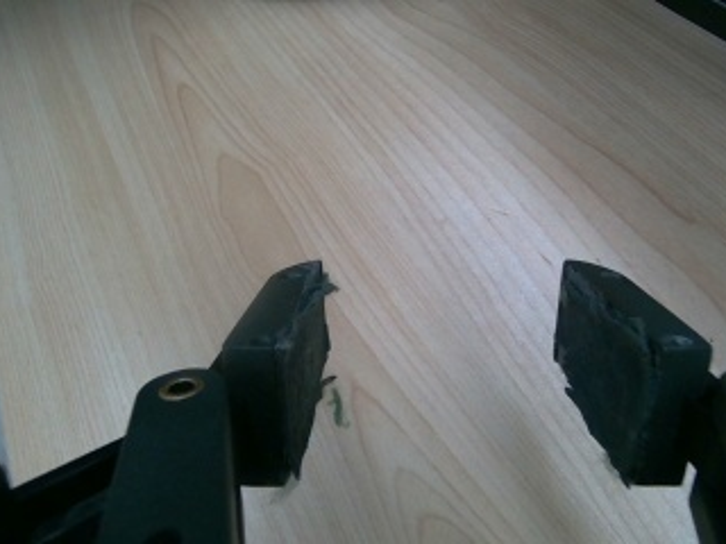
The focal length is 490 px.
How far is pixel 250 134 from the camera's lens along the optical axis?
23.3 cm

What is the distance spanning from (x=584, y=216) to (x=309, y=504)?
0.135m

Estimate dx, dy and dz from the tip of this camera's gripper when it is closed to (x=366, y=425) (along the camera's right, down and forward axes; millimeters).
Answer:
(-17, 44, 52)

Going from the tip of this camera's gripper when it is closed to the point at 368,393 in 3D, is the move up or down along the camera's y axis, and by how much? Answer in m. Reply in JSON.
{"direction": "down", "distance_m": 0.035}

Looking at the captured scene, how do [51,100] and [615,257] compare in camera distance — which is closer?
[615,257]

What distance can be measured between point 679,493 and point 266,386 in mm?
125

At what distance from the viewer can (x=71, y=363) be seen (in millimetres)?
208

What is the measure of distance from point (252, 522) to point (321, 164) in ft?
0.455

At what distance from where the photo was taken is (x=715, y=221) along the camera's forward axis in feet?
0.518

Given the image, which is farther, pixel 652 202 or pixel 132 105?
pixel 132 105

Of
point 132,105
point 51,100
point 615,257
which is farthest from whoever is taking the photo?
point 51,100

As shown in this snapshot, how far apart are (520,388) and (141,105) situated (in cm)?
23.2

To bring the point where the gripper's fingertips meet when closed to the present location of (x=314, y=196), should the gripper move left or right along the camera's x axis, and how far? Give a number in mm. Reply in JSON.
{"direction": "left", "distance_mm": 38}

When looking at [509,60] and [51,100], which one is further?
[51,100]

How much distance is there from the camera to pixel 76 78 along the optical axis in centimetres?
28.8

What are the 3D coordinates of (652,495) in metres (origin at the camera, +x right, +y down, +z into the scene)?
(0.082, 0.063, 0.132)

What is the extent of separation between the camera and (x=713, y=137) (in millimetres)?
170

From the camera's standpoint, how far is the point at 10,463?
197 millimetres

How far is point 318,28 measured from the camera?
0.251 m

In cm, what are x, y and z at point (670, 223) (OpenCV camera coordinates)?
(10.6, -1.7, 16.2)

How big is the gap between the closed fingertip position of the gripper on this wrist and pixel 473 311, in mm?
62

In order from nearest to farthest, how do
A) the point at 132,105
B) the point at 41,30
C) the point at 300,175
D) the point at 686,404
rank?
the point at 686,404
the point at 300,175
the point at 132,105
the point at 41,30

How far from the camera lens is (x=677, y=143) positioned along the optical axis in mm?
173

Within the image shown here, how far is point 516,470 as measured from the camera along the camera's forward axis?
0.477ft

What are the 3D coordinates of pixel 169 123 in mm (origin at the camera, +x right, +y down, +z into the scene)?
(-95, -73, 251)

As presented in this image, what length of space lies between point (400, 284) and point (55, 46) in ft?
0.888

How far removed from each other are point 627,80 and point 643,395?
0.549ft
